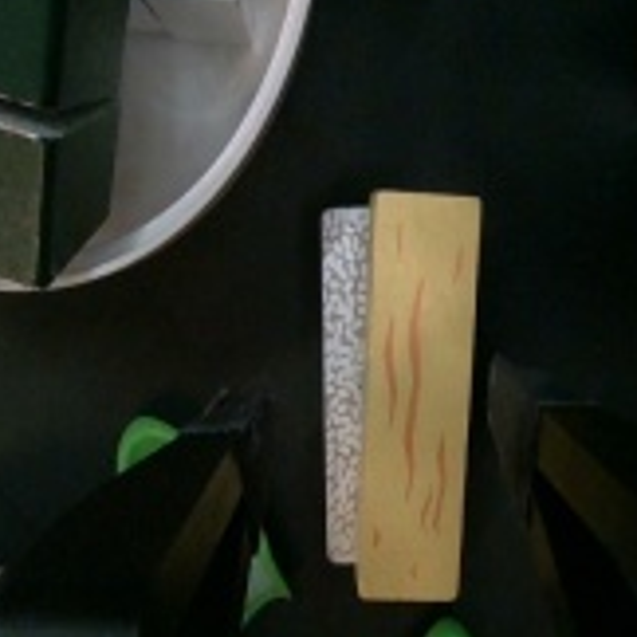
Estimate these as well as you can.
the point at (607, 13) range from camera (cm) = 18
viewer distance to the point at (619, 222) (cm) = 19
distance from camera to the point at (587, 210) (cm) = 19
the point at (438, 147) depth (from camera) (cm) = 19
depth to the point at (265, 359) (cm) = 19
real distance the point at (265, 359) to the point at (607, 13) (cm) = 13
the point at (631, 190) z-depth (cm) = 19
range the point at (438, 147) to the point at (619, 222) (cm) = 6
